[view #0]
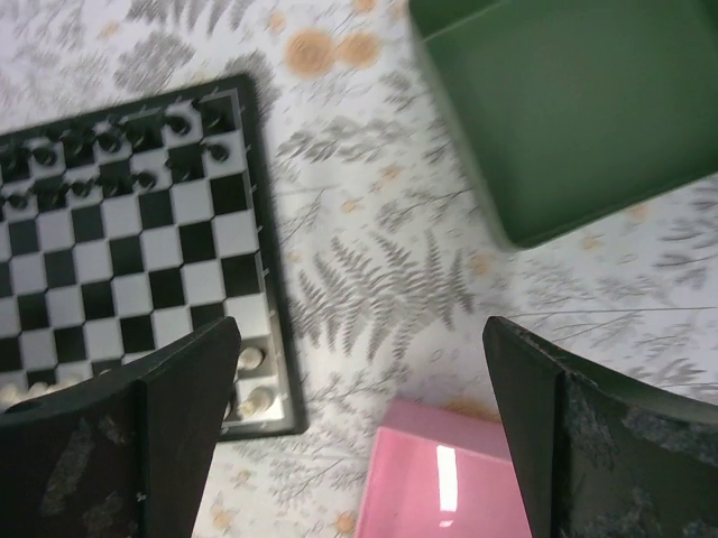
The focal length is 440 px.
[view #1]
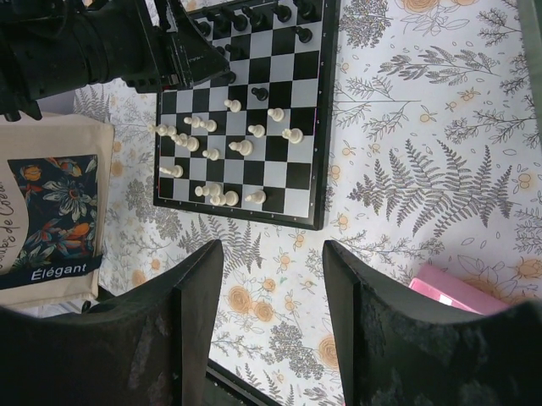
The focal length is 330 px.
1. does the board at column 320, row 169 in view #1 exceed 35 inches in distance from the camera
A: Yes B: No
B
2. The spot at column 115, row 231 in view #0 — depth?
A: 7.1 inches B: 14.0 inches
B
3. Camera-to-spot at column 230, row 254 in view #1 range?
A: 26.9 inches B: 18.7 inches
B
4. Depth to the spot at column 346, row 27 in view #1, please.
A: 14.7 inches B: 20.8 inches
A
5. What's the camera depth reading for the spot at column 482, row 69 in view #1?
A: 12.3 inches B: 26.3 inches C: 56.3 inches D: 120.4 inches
A
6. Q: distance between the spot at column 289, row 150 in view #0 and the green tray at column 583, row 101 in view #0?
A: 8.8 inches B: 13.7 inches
A
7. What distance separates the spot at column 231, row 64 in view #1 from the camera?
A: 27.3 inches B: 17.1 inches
B
